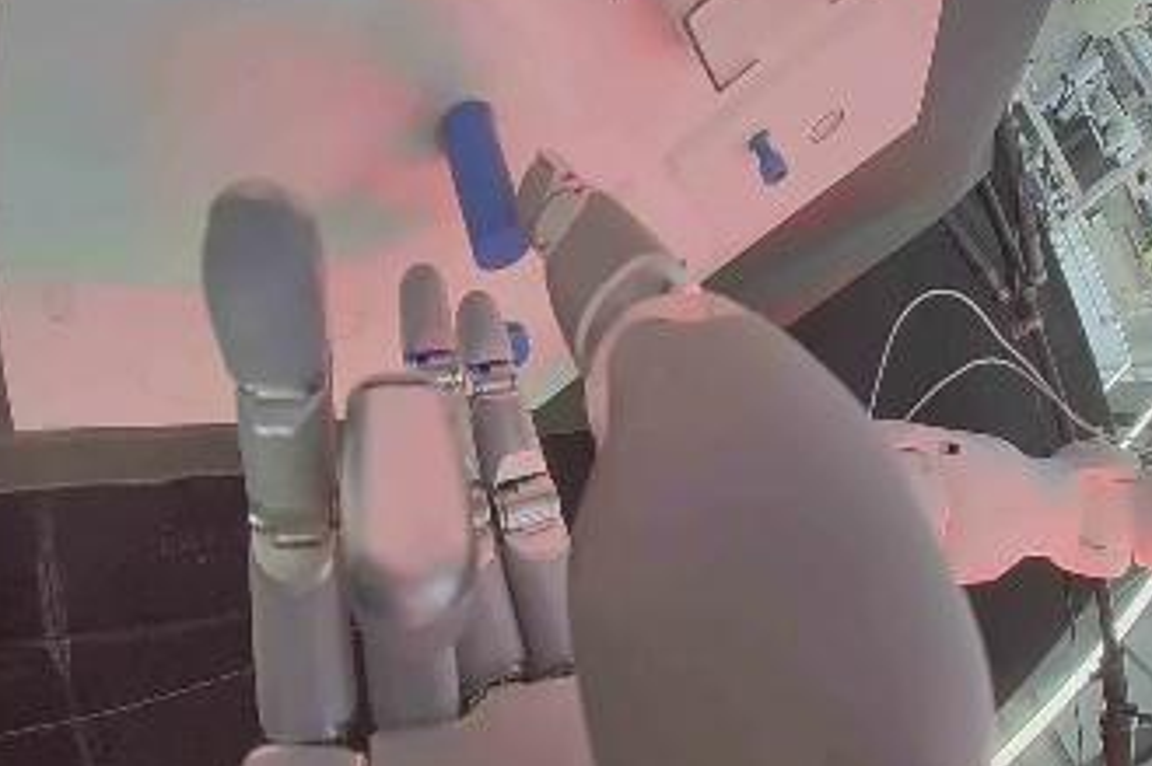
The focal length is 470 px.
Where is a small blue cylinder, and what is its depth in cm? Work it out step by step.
Position in the image: (481, 176)
Opposite edges: (460, 103), (507, 268)
Span in the image = √((507 − 460)² + (268 − 103)²) = 172 px
Physical span ≈ 4.6 cm
Depth = focal length × physical span ÷ span in the image = 470 × 4.6 ÷ 172 = 12.6 cm
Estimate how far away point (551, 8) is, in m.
0.119
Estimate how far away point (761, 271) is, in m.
0.423
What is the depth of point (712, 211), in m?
0.269
